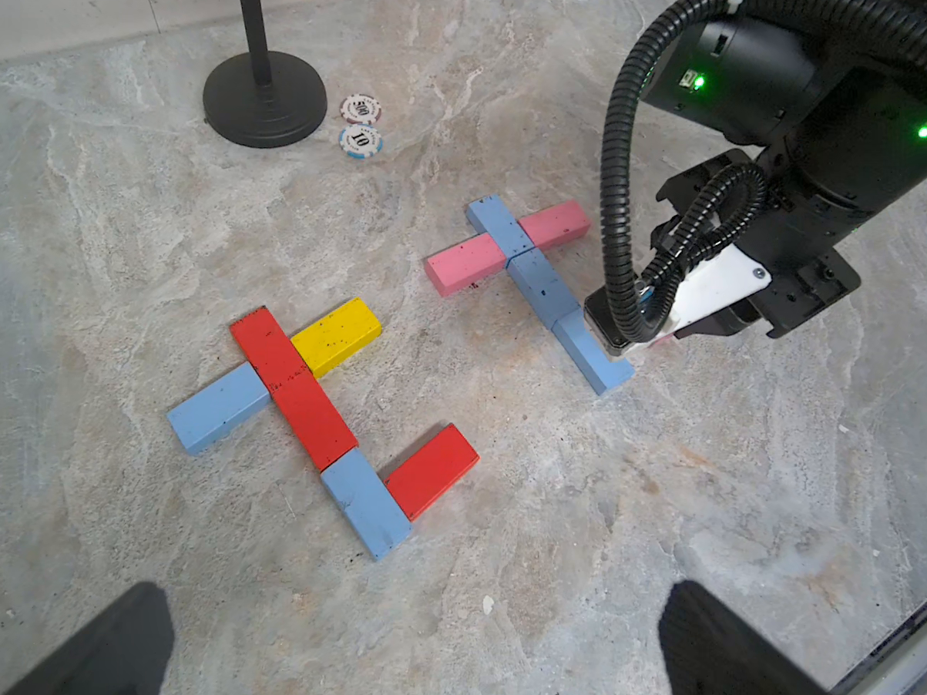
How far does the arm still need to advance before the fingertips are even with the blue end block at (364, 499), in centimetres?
Roughly 17.2 cm.
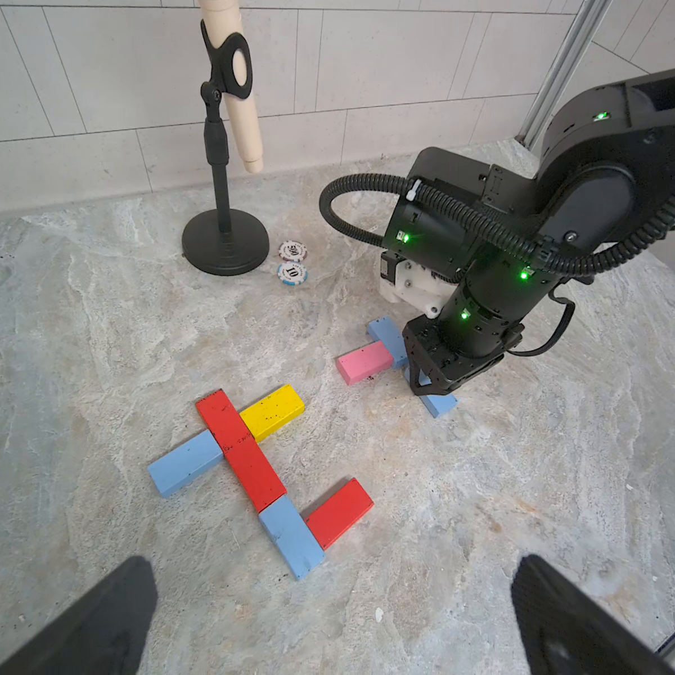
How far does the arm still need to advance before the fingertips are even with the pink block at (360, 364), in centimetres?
Roughly 31.0 cm.
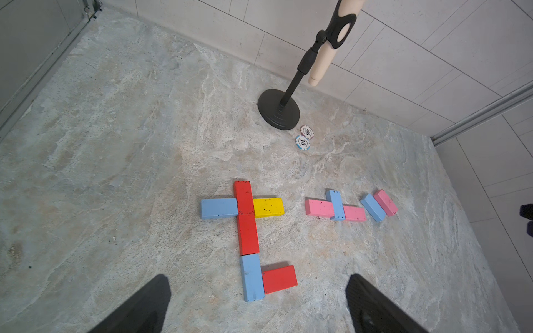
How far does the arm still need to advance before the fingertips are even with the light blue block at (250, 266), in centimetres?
Roughly 13.5 cm.
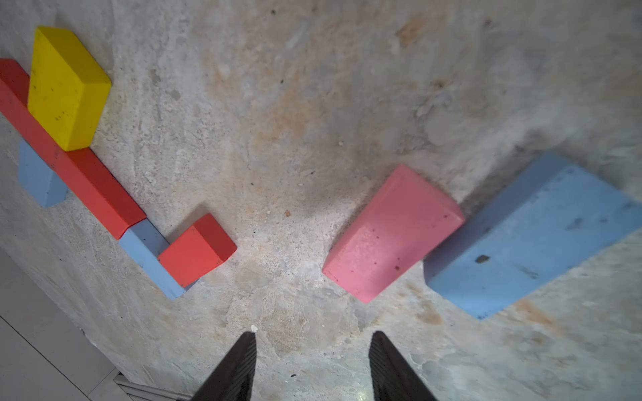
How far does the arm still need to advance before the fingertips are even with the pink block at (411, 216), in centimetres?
Roughly 1.6 cm.
